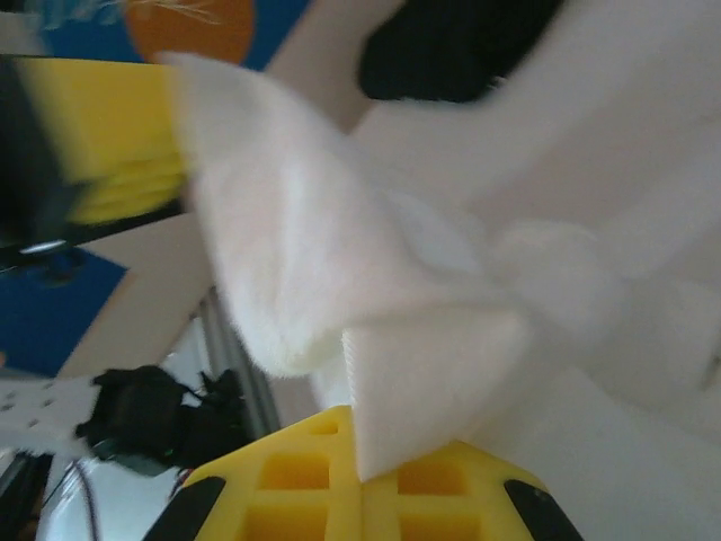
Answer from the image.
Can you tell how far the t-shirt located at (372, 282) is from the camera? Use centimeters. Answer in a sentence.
Its depth is about 7.3 cm.
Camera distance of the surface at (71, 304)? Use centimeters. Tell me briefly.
64.7 cm or so.
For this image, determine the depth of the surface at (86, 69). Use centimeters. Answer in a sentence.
That's 12.0 cm.
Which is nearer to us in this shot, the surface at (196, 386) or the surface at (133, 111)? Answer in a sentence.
That would be the surface at (133, 111).
